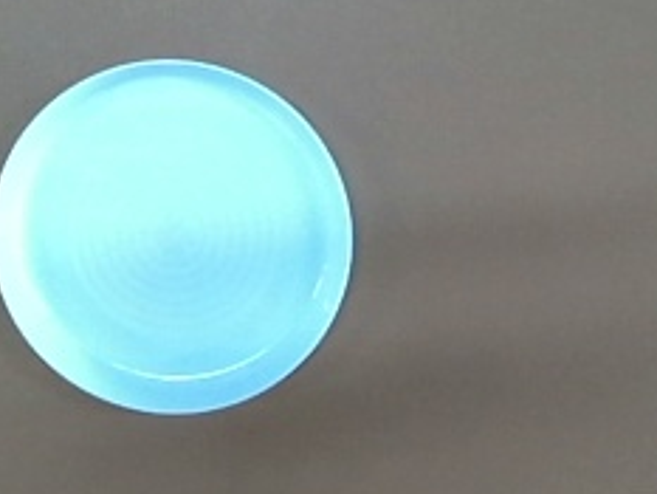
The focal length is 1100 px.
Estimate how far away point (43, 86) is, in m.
0.560
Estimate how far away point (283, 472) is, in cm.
60.5
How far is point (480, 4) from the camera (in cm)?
55.5
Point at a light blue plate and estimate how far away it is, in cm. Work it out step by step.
Location: (170, 207)
Edges: (92, 77), (252, 398)
Apparent span = √((252 − 92)² + (398 − 77)²) = 359 px
Actual span ≈ 18.6 cm
Distance from the camera = focal length × actual span / apparent span = 1100 × 18.6 / 359 = 57.0 cm
